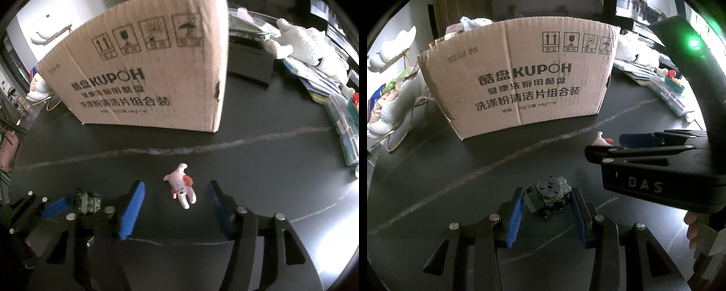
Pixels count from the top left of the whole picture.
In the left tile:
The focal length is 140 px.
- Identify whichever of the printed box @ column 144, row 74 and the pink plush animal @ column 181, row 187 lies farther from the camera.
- the pink plush animal
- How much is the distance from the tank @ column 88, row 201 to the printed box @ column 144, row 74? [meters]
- 0.125 m
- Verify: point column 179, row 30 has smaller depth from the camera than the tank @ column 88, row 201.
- yep
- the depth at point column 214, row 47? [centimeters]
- 6.8 cm
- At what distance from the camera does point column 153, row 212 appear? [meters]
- 0.130 m
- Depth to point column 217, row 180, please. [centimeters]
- 13.6 cm
